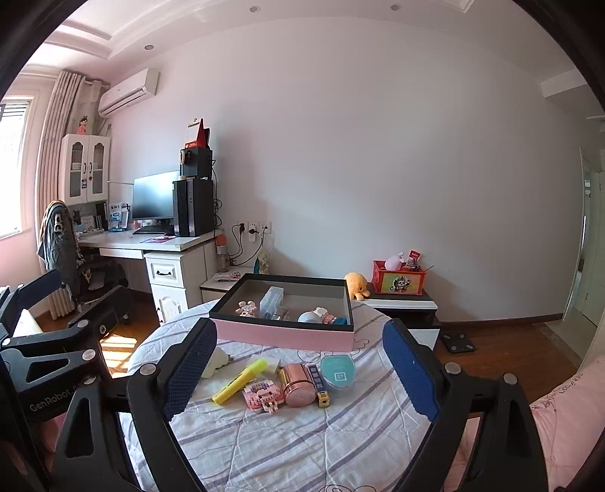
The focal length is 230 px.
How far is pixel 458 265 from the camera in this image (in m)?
1.472

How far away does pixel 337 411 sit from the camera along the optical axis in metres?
0.268

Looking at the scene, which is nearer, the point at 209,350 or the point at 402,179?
the point at 209,350

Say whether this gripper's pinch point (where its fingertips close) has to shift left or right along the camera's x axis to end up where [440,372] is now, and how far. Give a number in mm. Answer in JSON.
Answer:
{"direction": "right", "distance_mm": 51}

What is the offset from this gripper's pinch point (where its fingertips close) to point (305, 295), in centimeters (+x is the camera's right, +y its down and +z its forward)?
(2.0, 6.1, 50.1)

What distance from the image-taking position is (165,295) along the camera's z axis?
1258 mm

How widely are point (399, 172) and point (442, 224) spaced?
484mm

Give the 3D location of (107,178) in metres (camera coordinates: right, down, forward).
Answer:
(-2.005, -0.859, 1.736)

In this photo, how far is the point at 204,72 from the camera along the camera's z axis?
1368 mm

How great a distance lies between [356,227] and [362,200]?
7.21 inches

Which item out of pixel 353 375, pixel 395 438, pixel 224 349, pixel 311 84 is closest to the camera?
pixel 395 438

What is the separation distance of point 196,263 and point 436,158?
1759 mm

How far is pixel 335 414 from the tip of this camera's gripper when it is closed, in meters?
0.223

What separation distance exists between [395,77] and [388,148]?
2.029 ft

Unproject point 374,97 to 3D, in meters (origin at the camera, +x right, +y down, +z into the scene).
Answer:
(0.534, -1.136, 1.285)

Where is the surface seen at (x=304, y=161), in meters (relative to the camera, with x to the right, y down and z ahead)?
(0.041, -0.655, 1.471)

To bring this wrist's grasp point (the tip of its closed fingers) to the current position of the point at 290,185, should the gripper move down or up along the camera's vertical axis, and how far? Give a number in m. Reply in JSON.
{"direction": "up", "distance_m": 0.534}

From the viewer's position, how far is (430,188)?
1382 millimetres

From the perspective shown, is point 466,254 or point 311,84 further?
point 466,254

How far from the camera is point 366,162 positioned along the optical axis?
1.413 metres

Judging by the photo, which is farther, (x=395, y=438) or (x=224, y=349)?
(x=224, y=349)

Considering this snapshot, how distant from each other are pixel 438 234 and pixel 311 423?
5.250ft

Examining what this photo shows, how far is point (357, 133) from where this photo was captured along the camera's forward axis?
1.374m

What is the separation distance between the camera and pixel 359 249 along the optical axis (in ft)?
5.119

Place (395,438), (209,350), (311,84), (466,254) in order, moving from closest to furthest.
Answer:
(209,350)
(395,438)
(311,84)
(466,254)

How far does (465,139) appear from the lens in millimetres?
1236

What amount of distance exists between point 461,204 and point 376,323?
1448 millimetres
